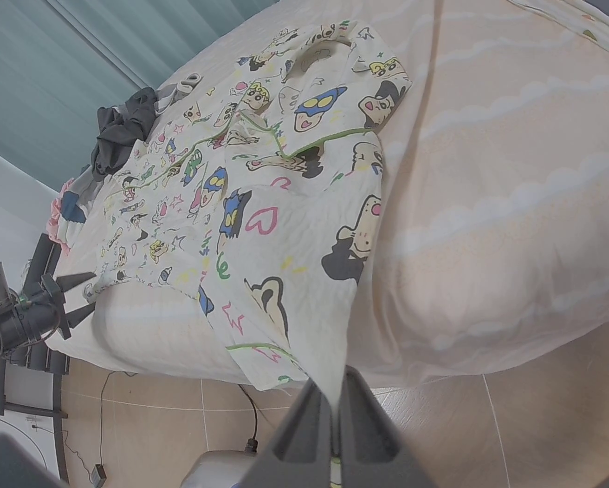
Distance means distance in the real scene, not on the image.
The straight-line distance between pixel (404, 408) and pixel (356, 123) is 547 mm.
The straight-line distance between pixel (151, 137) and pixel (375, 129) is 699 mm.
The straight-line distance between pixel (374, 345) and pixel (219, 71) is 729 mm.
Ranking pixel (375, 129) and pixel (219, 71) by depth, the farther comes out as pixel (219, 71).
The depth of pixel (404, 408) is 430 mm.
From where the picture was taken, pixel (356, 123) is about 167 mm away.
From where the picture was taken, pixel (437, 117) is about 156 mm away.
